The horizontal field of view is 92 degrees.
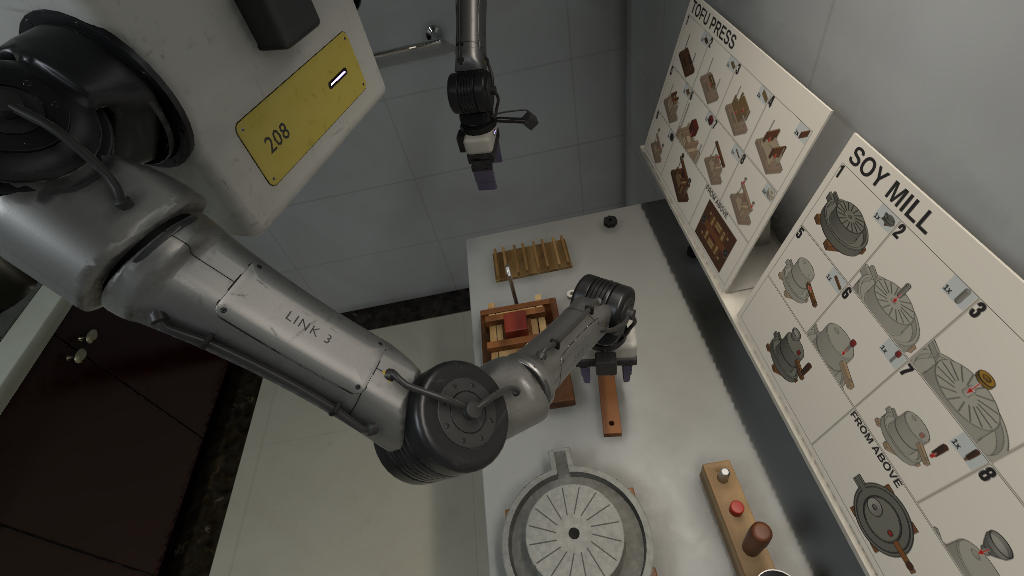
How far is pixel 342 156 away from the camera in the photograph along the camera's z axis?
1.69m

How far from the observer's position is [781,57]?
72.2 cm

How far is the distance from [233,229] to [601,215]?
2.868 ft

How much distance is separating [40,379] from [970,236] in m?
1.84

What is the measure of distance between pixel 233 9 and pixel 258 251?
168.9cm

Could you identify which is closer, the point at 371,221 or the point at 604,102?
the point at 604,102

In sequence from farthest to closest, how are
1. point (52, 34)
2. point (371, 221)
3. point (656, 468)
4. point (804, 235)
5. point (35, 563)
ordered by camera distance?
point (371, 221) > point (35, 563) > point (656, 468) > point (804, 235) > point (52, 34)

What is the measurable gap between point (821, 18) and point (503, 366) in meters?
0.59

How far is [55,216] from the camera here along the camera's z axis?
314mm

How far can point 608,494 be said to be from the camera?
732 mm

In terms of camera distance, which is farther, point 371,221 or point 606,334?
point 371,221

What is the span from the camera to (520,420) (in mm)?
494

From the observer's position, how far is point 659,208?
1186 mm

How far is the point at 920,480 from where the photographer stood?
460mm

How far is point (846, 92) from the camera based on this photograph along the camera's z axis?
602 millimetres

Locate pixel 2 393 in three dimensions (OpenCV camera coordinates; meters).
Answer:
(-1.201, 0.249, 1.167)

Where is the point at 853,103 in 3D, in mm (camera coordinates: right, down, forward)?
(410, -221, 594)

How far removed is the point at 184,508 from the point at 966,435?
2114mm

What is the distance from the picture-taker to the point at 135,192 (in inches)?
13.52

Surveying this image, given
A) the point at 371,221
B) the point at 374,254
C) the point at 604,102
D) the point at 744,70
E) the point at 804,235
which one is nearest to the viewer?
the point at 804,235

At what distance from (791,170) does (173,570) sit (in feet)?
6.75

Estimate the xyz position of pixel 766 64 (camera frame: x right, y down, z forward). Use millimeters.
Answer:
(342, -300, 664)

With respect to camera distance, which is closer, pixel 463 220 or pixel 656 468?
pixel 656 468
